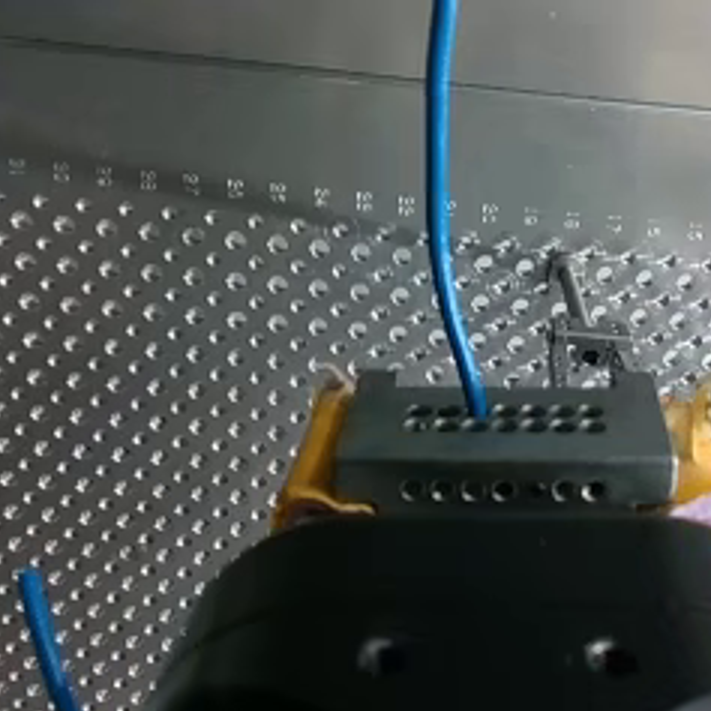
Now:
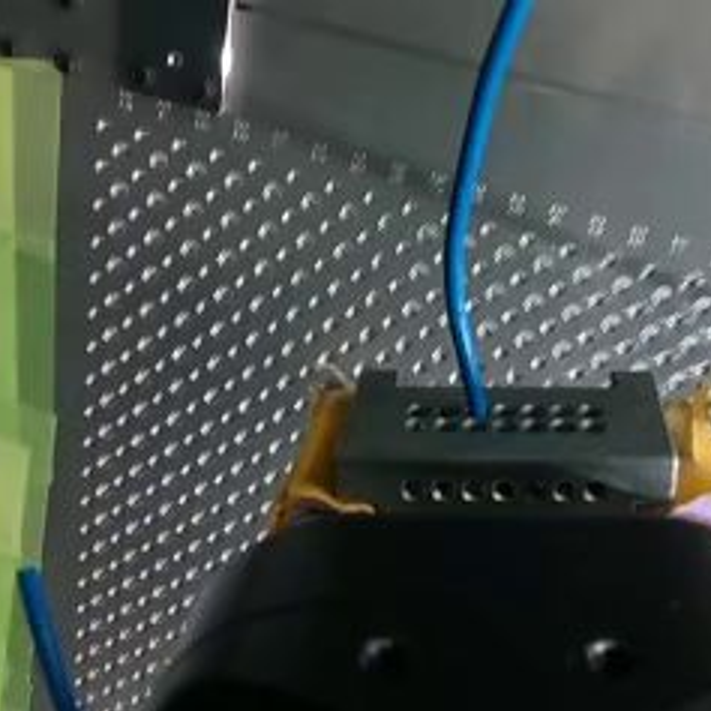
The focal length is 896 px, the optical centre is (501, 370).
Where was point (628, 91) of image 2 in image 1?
[363, 63]
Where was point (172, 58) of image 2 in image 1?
out of view
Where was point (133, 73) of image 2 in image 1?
out of view
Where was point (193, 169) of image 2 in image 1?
out of view
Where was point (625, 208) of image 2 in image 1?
[387, 180]
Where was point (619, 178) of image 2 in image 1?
[374, 151]
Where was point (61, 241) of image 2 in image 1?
out of view
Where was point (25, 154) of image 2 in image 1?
out of view
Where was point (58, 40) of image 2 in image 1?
out of view
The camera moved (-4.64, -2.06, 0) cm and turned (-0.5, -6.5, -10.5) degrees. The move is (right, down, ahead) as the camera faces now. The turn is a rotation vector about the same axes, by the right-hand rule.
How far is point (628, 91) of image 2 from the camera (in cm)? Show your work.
Same point in image 1: (363, 63)
Lens distortion: small
Without the rotation = (363, 63) rotated by (0.5, 6.5, 10.5) degrees = (523, 46)
Disparity in x = 523 - 628 = -105 px
Pixels from centre = 523 - 501 = 22 px
Depth = (focal length · move right - pixels from centre · move ahead) / disparity = (896 · (-4.64) - 22 · 0) / (-105) = (-4157.44 - 0) / (-105) = -4157.44 / (-105) = 39.6 cm
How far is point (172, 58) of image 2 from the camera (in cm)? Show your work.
Same point in image 1: out of view, so can't triangulate
Depth by eye ≈ 42.8 cm
